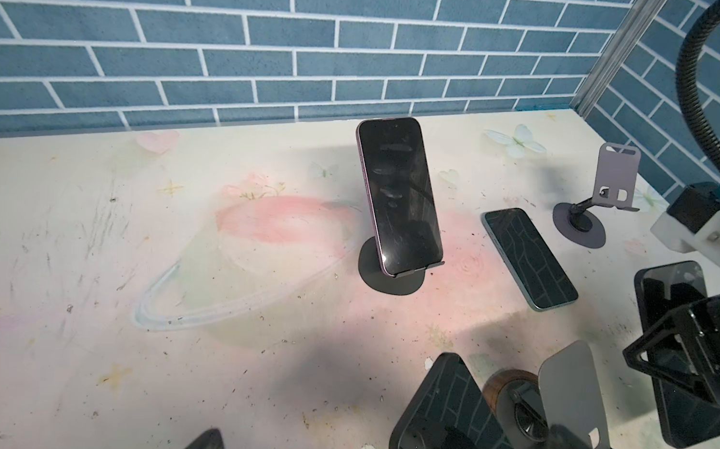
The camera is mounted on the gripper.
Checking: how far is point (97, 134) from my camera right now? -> roughly 0.478 m
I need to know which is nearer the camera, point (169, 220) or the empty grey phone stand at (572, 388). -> the empty grey phone stand at (572, 388)
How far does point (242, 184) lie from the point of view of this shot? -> roughly 0.451 m
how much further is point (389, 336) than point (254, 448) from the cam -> roughly 0.072 m
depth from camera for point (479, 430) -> roughly 0.195 m
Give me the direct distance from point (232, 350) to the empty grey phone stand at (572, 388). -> roughly 0.300 m
